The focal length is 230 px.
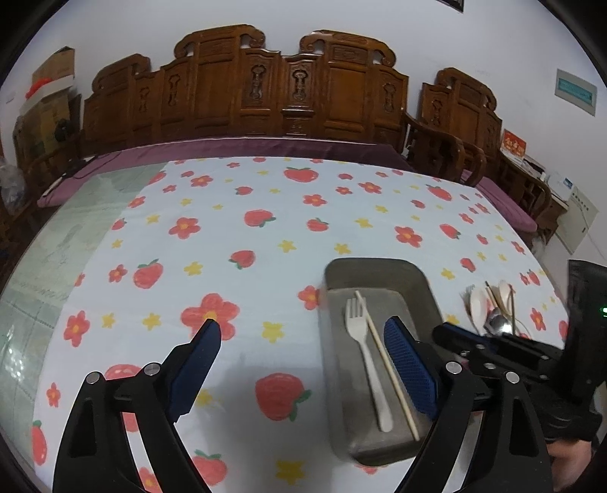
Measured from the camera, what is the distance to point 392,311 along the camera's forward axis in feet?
0.88

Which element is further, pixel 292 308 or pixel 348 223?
pixel 348 223

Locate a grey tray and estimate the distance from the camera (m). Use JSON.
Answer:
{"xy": [364, 265], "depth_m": 0.261}

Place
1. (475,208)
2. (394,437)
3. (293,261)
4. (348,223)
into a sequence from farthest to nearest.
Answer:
1. (475,208)
2. (348,223)
3. (293,261)
4. (394,437)

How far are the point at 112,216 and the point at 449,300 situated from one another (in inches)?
25.13

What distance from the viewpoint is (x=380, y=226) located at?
0.40 meters

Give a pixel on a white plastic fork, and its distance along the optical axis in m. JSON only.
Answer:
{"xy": [360, 341], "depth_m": 0.236}

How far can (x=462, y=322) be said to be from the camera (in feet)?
0.86

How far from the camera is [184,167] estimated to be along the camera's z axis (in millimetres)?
523

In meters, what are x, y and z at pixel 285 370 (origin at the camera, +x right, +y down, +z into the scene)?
(-0.018, 0.112, 0.213)

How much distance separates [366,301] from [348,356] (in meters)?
0.08

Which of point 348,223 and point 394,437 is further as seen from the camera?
point 348,223

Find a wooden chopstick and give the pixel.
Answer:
[384, 357]

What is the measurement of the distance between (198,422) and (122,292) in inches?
8.03

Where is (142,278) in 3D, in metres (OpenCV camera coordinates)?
(-0.226, 0.029, 0.270)

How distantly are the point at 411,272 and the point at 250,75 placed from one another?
1.23 metres

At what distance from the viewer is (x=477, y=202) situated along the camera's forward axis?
556 mm

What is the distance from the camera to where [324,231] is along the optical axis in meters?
0.37

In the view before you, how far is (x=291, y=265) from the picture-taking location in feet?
1.03

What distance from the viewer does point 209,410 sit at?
173 mm
